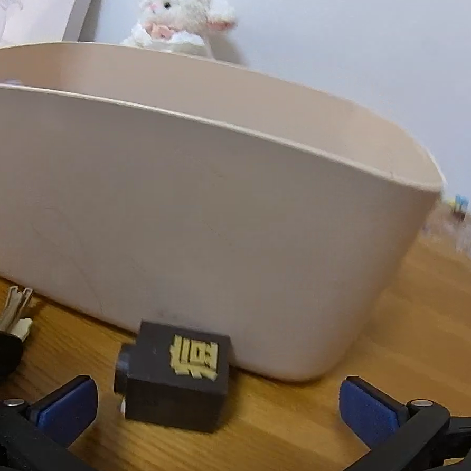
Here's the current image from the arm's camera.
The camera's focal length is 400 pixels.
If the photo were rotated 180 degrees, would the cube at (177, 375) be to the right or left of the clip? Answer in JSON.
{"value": "left"}
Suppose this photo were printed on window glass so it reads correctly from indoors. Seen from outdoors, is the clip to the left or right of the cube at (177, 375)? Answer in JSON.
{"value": "right"}
